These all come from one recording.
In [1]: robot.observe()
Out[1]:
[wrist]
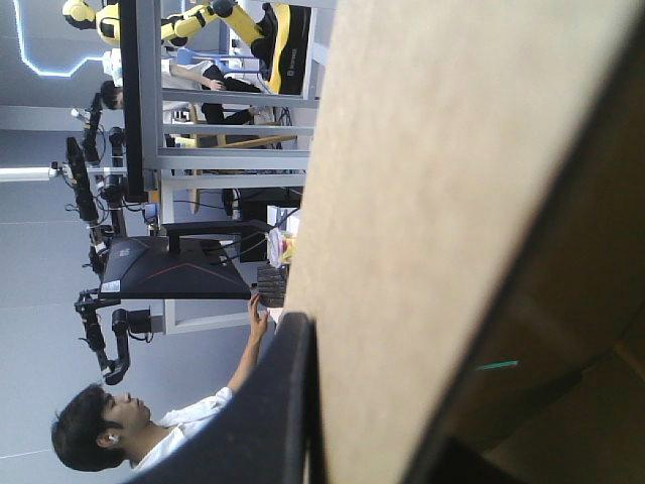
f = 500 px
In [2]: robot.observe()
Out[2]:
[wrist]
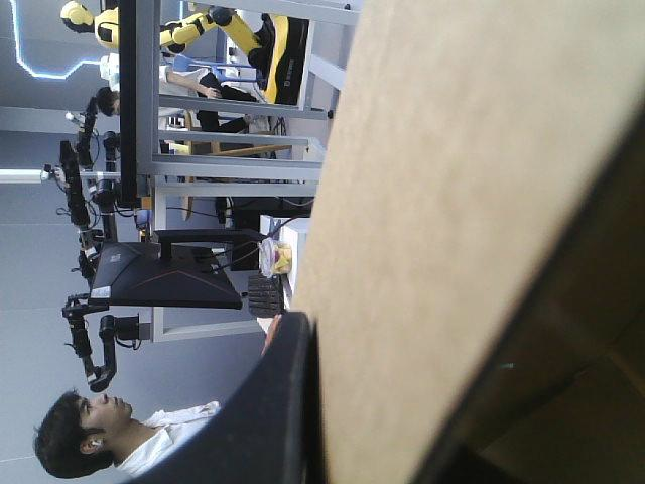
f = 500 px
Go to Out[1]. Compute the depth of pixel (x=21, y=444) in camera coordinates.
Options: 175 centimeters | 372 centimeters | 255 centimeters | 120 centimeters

255 centimeters

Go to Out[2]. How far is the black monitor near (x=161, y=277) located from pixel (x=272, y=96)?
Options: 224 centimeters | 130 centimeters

224 centimeters

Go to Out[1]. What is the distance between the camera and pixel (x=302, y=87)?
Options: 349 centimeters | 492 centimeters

349 centimeters

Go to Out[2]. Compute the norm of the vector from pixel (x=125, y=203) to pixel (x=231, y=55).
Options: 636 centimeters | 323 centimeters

323 centimeters

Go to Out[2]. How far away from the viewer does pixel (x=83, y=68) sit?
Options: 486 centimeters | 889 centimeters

486 centimeters

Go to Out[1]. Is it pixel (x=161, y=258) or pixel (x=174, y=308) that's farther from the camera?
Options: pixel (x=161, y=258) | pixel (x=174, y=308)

pixel (x=174, y=308)

